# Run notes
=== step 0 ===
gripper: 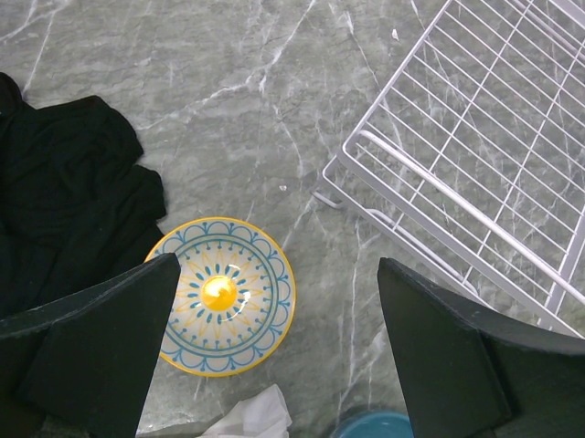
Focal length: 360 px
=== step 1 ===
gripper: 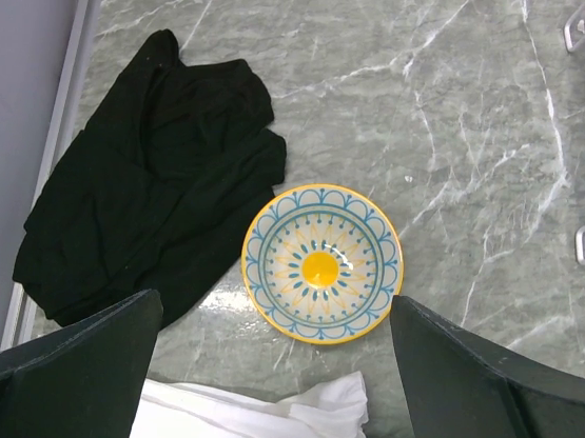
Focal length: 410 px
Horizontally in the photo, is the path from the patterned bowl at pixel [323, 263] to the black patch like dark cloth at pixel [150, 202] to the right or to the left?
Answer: Left.
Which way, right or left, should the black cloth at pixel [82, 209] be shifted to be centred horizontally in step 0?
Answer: Right.
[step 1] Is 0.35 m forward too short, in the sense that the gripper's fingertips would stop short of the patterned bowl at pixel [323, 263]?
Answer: No.
